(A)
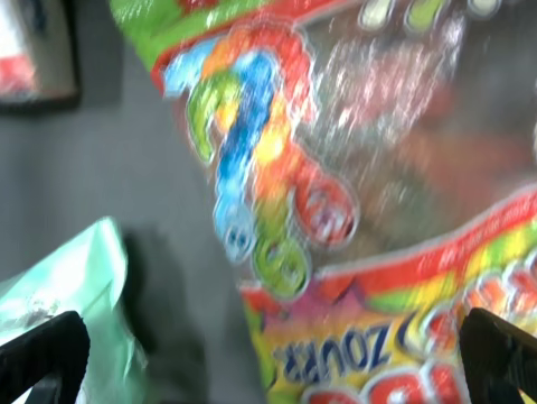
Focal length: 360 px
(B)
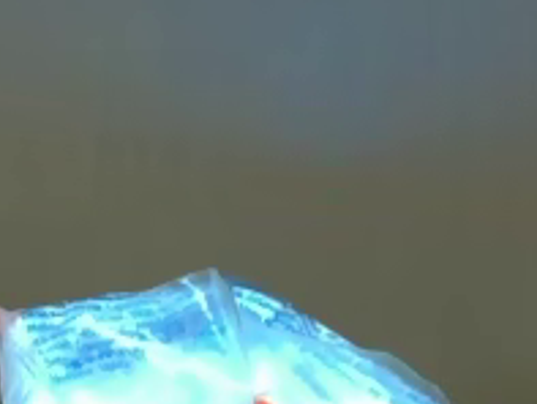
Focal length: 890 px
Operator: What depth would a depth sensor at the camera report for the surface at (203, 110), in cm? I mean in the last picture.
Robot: Its depth is about 22.8 centimetres.
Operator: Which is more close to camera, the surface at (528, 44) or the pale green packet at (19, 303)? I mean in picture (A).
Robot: The surface at (528, 44) is nearer the lens.
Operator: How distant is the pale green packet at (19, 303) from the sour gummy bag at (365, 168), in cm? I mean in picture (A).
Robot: Just about 12.4 centimetres.
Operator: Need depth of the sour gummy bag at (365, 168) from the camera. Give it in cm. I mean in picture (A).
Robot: The depth is 10.5 centimetres.
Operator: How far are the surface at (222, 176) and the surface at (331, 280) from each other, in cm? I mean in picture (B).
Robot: I'd say 4.5 centimetres.
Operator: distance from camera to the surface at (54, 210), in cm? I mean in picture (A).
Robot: The depth is 14.5 centimetres.
